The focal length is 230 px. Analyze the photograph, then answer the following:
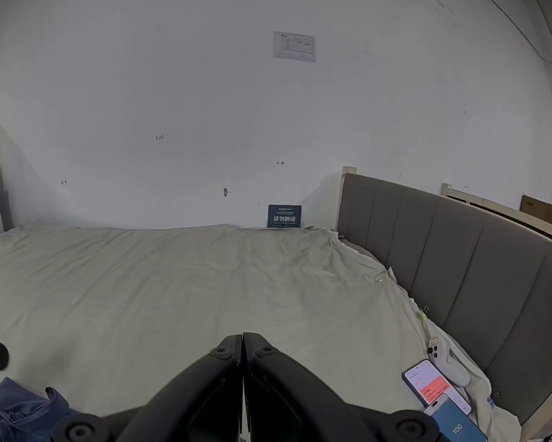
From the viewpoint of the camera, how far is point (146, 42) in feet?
2.809

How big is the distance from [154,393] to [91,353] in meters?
0.171

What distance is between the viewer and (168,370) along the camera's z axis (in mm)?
332

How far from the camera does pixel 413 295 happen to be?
1.851ft

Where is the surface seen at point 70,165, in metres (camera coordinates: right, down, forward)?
(-1.152, -0.342, 0.947)

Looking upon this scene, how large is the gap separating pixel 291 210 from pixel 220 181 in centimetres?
40.0

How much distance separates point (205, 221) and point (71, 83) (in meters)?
1.170

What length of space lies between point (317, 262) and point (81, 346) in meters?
0.731

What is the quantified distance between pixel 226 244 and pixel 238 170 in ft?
1.346

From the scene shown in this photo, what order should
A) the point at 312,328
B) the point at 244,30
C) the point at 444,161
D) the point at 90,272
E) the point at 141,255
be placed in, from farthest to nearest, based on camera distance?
1. the point at 444,161
2. the point at 244,30
3. the point at 141,255
4. the point at 90,272
5. the point at 312,328

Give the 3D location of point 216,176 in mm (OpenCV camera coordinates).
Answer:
(-292, -228, 1127)

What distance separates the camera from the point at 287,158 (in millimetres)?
1161

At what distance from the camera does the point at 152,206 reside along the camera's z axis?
110.3 cm

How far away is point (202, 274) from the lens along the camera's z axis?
0.673 metres

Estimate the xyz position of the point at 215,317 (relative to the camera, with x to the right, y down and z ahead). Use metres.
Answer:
(-0.137, 0.224, 0.492)

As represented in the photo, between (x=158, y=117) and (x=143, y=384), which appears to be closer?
(x=143, y=384)

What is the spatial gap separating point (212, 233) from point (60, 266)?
67.1 centimetres

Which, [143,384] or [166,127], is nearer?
[143,384]

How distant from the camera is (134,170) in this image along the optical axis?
1.039 m

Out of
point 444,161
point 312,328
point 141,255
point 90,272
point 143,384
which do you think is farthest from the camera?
point 444,161

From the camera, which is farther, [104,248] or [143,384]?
[104,248]

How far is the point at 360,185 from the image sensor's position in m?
0.955

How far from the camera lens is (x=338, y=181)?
1.236 m
